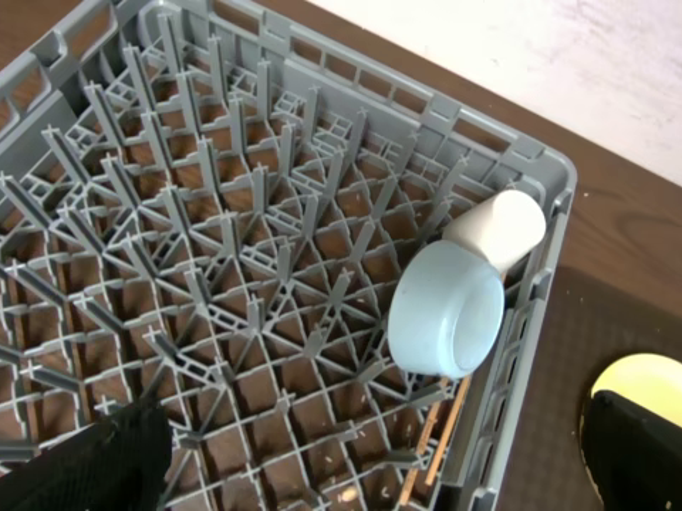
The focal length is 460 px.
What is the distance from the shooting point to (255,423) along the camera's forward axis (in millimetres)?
402

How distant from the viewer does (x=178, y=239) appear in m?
0.451

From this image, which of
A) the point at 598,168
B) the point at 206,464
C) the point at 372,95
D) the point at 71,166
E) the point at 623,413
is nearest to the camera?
the point at 623,413

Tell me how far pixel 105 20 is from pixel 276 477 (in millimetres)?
480

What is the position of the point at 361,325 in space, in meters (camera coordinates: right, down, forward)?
(0.020, 0.068, 0.445)

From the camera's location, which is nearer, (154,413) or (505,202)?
(154,413)

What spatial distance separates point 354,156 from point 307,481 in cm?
32.6

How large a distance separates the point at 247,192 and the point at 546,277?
306 millimetres

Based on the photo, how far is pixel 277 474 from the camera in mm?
389

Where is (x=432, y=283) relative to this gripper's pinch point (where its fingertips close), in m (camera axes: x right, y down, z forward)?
(0.065, -0.013, 0.256)

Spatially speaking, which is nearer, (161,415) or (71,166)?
(161,415)

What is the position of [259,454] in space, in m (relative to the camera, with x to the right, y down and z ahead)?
(-0.068, 0.169, 0.393)

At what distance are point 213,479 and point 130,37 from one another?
45.0 centimetres

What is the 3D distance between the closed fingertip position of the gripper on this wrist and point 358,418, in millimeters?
339

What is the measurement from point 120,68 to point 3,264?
236 millimetres

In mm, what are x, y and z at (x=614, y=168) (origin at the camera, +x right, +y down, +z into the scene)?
(366, -117, 592)

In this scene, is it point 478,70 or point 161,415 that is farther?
point 478,70

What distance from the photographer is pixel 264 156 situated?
510 millimetres

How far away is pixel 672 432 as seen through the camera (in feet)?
0.229

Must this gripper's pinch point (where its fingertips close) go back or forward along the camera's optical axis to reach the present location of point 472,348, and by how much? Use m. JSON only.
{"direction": "forward", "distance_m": 0.269}

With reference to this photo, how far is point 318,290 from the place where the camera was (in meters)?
0.454

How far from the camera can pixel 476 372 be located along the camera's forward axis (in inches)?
16.65

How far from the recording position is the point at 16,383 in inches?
15.33

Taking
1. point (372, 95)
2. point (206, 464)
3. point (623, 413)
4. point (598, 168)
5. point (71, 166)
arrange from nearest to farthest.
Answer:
point (623, 413)
point (206, 464)
point (71, 166)
point (372, 95)
point (598, 168)

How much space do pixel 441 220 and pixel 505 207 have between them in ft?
0.278

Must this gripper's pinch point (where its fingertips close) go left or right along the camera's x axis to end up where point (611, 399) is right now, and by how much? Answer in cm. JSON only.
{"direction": "right", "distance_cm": 4.6}

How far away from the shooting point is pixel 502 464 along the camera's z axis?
0.327m
